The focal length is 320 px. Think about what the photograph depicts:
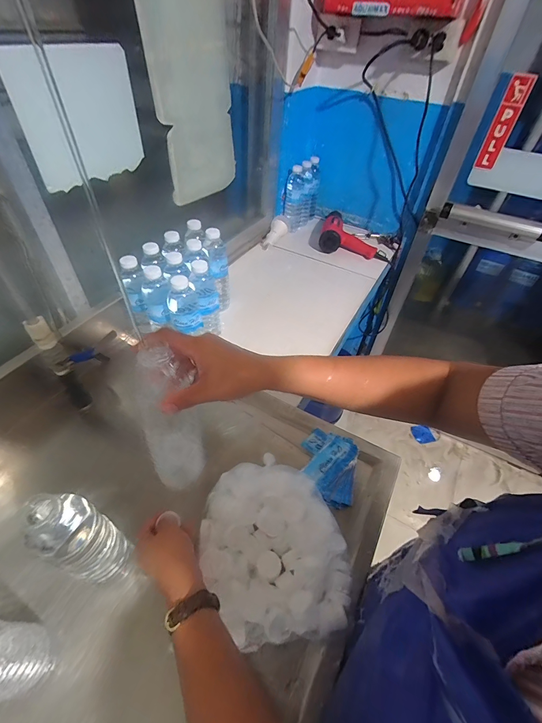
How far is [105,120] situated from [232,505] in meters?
0.65

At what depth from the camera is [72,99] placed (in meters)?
0.49

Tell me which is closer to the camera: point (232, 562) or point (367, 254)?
point (232, 562)

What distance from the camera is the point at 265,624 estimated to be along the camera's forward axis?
375mm

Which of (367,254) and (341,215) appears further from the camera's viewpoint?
(341,215)

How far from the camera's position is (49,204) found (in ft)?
1.64

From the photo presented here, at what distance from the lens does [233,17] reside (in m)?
0.83

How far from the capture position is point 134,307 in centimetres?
66.6

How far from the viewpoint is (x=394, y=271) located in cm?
106.4

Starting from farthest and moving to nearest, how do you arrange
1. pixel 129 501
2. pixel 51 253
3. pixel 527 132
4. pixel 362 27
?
1. pixel 527 132
2. pixel 362 27
3. pixel 129 501
4. pixel 51 253

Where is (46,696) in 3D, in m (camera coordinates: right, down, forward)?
(-0.239, 0.357, 0.343)

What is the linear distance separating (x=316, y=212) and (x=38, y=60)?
36.09 inches

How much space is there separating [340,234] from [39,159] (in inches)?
31.79

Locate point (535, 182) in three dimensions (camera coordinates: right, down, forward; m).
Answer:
(0.697, -0.471, 0.847)

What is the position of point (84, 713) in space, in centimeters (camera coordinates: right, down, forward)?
(-19.6, 37.0, 33.9)

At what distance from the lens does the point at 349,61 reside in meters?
0.85

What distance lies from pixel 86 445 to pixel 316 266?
79.5cm

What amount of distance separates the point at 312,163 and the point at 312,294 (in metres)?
0.44

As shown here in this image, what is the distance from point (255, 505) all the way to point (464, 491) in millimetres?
1373

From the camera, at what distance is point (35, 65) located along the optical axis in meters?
0.43

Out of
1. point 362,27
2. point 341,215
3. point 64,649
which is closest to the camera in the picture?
point 64,649

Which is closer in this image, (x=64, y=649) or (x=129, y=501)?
(x=64, y=649)

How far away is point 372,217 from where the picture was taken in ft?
3.78
